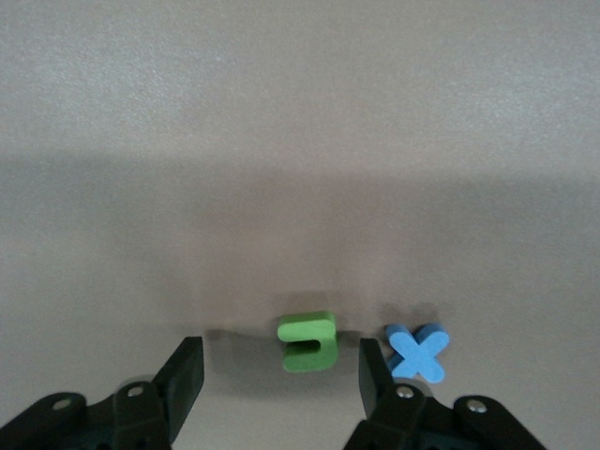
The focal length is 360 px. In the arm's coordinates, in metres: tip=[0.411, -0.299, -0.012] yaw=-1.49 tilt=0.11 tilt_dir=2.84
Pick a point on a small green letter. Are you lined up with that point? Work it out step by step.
Small green letter: pixel (309, 333)
Where the gripper would land: (280, 366)
Error right in the image ≈ 0.014 m
Error up in the image ≈ 0.022 m
Image right, in the arm's axes = (cos(yaw), sin(yaw)) = (cos(-1.49), sin(-1.49)) = (0.081, -0.997)
Image up, in the arm's axes = (-sin(yaw), cos(yaw)) = (0.997, 0.081)
Move = error right × image right + error up × image up = 0.014 × (0.081, -0.997) + 0.022 × (0.997, 0.081) = (0.023, -0.012) m
Target = tip + move = (0.411, -0.299) + (0.023, -0.012) = (0.434, -0.311) m
Length of the move = √(0.023² + (-0.012)²) = 0.026 m
Lined up (within 0.02 m)? 0.026 ≥ 0.02, so no
